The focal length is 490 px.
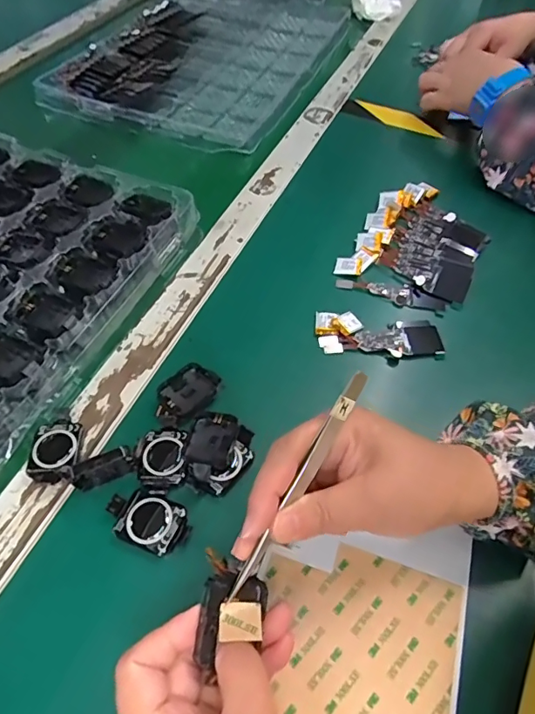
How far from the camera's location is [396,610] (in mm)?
295

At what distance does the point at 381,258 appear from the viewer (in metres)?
0.461

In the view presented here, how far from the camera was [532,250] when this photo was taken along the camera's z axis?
487 mm

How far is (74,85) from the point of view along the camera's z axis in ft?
2.042

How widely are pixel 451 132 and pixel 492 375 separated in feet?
1.114

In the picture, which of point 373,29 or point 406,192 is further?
point 373,29

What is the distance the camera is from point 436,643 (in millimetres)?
285

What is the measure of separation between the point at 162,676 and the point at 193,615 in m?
0.027

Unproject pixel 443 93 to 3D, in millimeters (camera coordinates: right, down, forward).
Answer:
(212, -316, 567)

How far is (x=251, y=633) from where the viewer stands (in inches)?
9.33

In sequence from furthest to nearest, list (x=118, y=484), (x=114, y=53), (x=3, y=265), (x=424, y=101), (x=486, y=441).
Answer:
(x=114, y=53) → (x=424, y=101) → (x=3, y=265) → (x=118, y=484) → (x=486, y=441)

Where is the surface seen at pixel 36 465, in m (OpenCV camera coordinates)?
(-0.155, 0.072, 0.336)

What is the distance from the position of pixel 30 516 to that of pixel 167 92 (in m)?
0.551

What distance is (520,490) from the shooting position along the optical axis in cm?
26.1

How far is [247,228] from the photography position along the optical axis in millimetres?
485

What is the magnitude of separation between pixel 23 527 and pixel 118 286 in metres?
0.194

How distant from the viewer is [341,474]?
0.245m

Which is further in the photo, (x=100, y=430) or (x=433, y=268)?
(x=433, y=268)

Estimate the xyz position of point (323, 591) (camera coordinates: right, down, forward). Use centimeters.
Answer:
(3.5, 14.3, 30.1)

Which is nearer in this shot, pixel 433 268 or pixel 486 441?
pixel 486 441

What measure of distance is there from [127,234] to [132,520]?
254 mm

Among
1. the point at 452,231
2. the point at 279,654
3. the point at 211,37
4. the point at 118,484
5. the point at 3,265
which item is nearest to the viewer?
the point at 279,654
